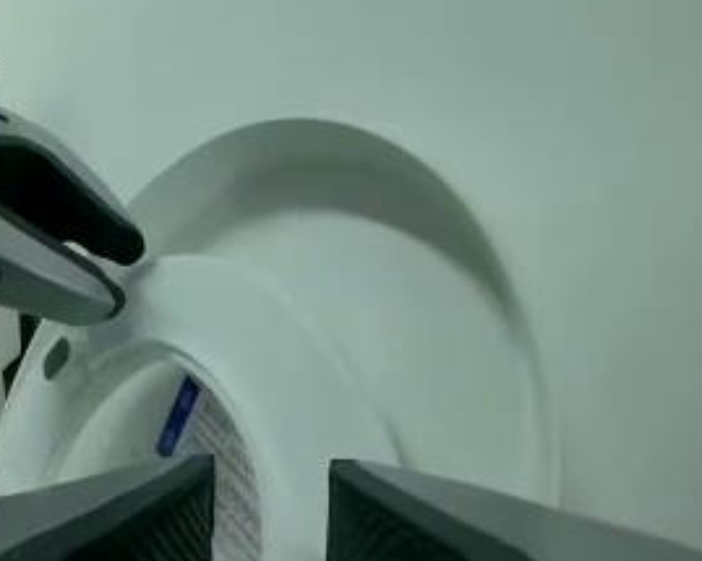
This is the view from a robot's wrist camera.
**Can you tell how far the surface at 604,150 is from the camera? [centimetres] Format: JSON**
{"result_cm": 17.0}

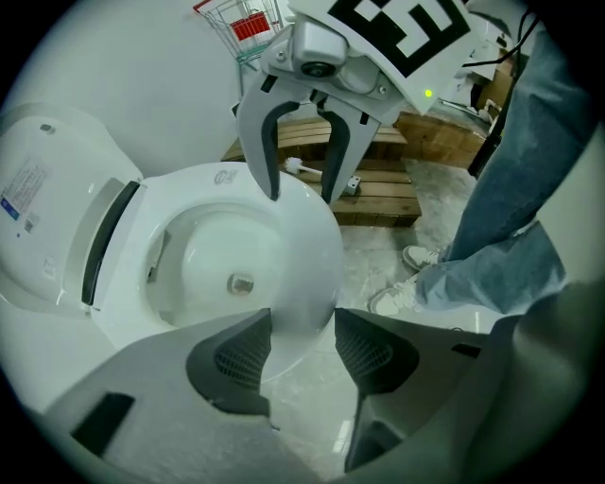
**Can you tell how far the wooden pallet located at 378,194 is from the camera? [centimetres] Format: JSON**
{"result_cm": 54.4}

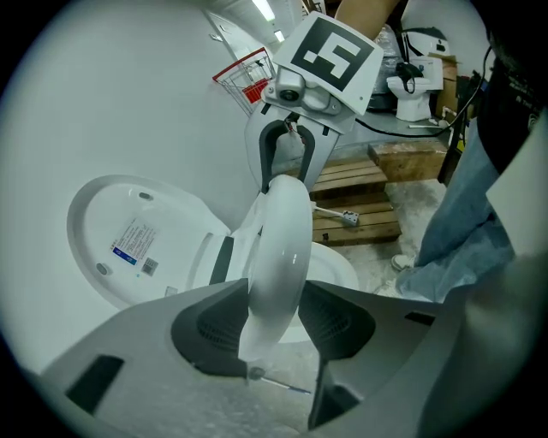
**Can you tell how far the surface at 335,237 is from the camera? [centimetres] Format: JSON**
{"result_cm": 74.8}

